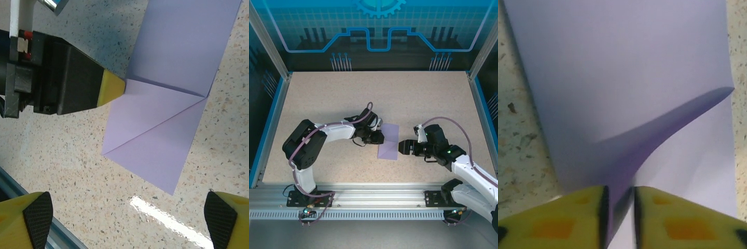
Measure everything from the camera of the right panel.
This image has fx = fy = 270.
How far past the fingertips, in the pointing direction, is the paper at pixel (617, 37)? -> 3.2 centimetres ahead.
